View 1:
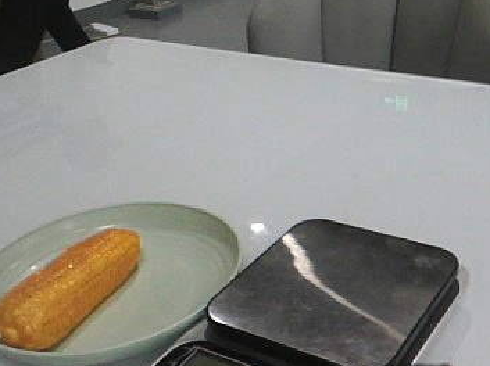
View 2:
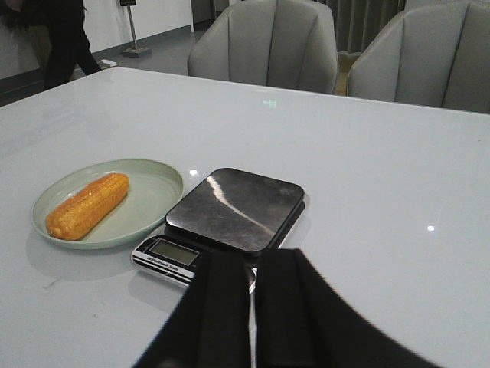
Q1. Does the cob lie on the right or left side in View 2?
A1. left

